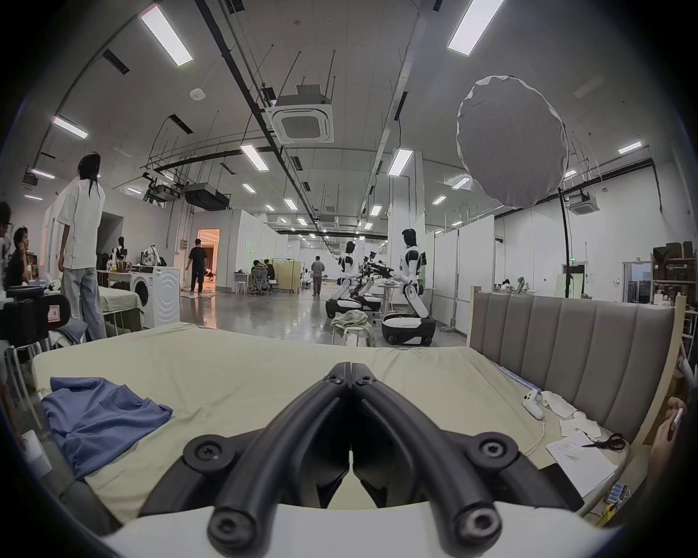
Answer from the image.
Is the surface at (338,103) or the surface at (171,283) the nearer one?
Should be the surface at (171,283).
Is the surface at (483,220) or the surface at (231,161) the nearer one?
Should be the surface at (483,220).
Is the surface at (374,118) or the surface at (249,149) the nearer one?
Should be the surface at (249,149).
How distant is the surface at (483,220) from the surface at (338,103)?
Estimated: 4.44 meters.
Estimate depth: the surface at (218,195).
5.71 meters or so.
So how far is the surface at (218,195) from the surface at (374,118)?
I'd say 5.46 meters.
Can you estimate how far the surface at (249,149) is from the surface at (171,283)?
Roughly 3.10 meters.
